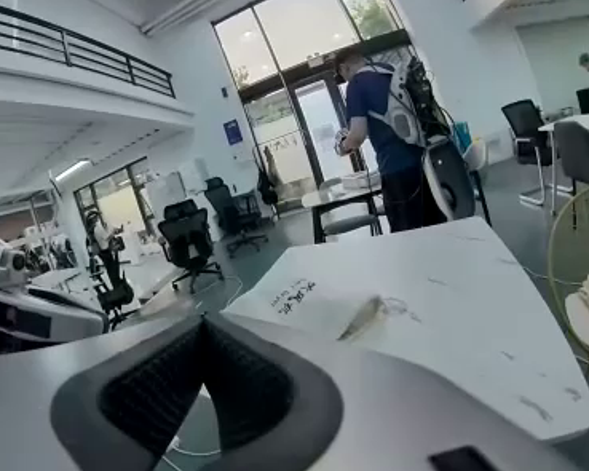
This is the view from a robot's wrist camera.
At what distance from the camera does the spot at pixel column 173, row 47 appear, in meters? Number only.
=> 3.79
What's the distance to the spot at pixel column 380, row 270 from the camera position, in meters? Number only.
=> 0.70
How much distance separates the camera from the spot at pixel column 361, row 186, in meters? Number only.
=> 1.89
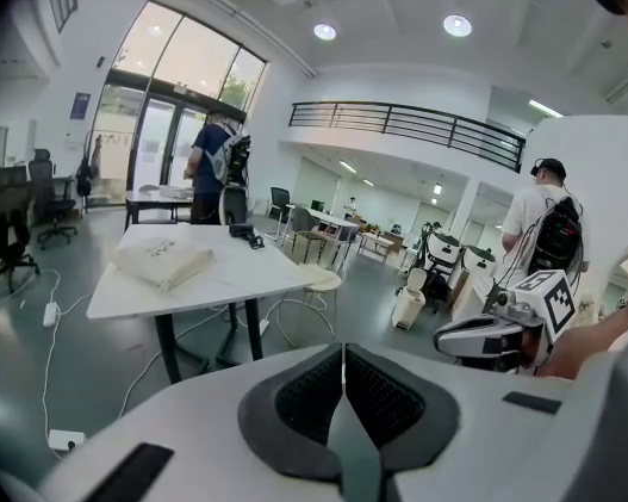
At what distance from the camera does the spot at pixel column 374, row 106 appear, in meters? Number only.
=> 3.72
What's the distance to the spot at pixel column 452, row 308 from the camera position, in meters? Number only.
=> 2.24
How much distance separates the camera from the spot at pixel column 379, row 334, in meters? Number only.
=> 1.61
